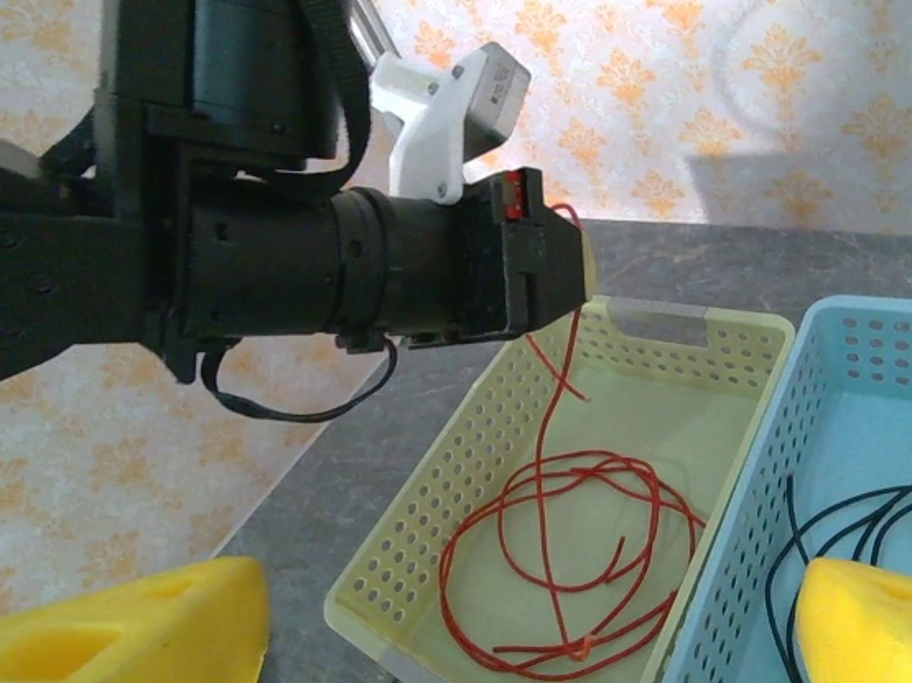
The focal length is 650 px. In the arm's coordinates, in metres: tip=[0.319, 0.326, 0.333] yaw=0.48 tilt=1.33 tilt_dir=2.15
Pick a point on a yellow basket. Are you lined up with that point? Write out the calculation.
Yellow basket: at (677, 402)
Where the gripper would land if it went straight down: below the image
Offset right in the image ≈ -0.002 m
Offset up in the image ≈ 0.306 m
Image right, in the arm's axes = (cos(yaw), sin(yaw)) = (cos(0.48), sin(0.48)) = (0.887, 0.462)
Image up, in the arm's axes = (-sin(yaw), cos(yaw)) = (-0.462, 0.887)
Move = offset right × image right + offset up × image up = -0.002 × (0.887, 0.462) + 0.306 × (-0.462, 0.887) = (-0.143, 0.270) m
New position = tip + move = (0.319, 0.326) + (-0.143, 0.270) = (0.176, 0.596) m
Length of the move = √((-0.143)² + 0.270²) = 0.306 m
Lined up (within 0.02 m)? 0.306 ≥ 0.02, so no
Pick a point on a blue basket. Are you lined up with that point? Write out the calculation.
Blue basket: at (874, 408)
Where the gripper would land if it went straight down: below the image
Offset right in the image ≈ 0.125 m
Offset up in the image ≈ 0.252 m
Image right, in the arm's axes = (cos(yaw), sin(yaw)) = (cos(0.48), sin(0.48)) = (0.887, 0.462)
Image up, in the arm's axes = (-sin(yaw), cos(yaw)) = (-0.462, 0.887)
Move = offset right × image right + offset up × image up = 0.125 × (0.887, 0.462) + 0.252 × (-0.462, 0.887) = (-0.006, 0.281) m
New position = tip + move = (0.319, 0.326) + (-0.006, 0.281) = (0.313, 0.607) m
Length of the move = √((-0.006)² + 0.281²) = 0.281 m
Lined up (within 0.02 m)? 0.281 ≥ 0.02, so no
